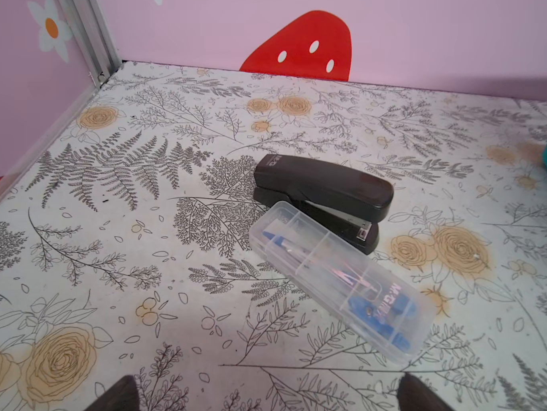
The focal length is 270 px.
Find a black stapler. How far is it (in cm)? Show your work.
Location: (322, 188)
Edge pixels: (259, 161), (382, 220)
Apparent span = √((382 - 259)² + (220 - 161)²) = 136 px
True span ≈ 9.9 cm
Depth = focal length × true span / apparent span = 270 × 9.9 / 136 = 19.7 cm
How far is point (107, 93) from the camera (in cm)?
31.9
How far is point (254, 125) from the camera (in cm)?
29.1
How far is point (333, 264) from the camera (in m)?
0.17
